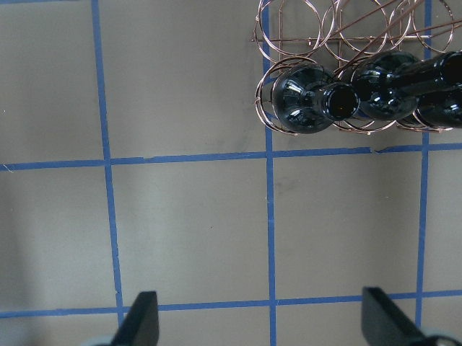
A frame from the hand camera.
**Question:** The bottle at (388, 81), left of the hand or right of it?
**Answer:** Right.

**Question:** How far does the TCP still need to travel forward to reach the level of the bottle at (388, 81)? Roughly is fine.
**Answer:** Roughly 18 centimetres.

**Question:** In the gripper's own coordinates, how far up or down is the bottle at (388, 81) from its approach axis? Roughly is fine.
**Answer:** Up by 13 centimetres.

